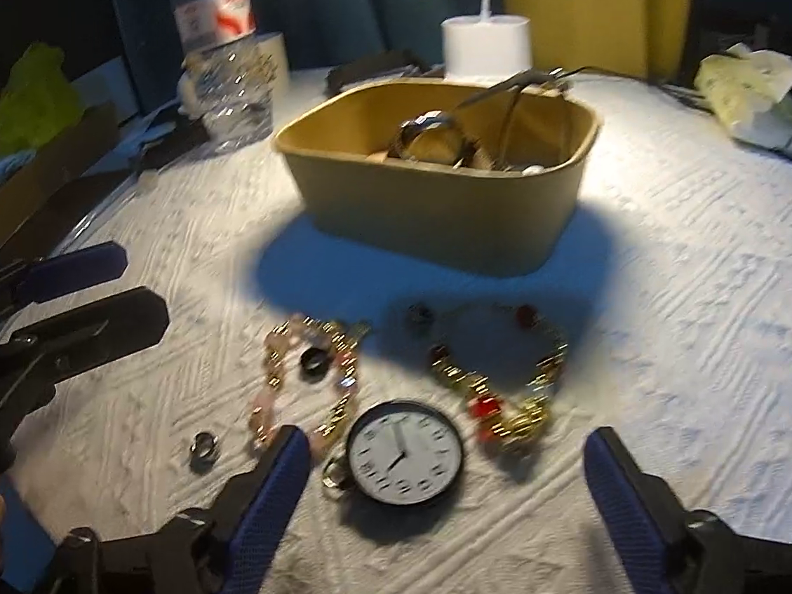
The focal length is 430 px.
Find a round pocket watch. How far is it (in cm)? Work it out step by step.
Pixel: (403, 456)
Endpoints: (348, 437), (461, 471)
Span in pixels = sqrt((461 - 348)**2 + (471 - 437)**2) = 118 px
Real span ~ 3.9 cm
Distance from the camera = focal length * real span / span in pixels = 430 * 3.9 / 118 = 14.2 cm
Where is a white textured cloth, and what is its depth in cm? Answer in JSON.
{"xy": [766, 339], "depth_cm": 15.4}
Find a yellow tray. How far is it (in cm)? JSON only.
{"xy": [497, 224], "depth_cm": 17.2}
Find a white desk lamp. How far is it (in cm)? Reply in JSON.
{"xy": [485, 48], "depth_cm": 37.5}
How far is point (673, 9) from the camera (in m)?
0.330
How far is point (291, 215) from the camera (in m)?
0.252
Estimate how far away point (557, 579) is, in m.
0.107
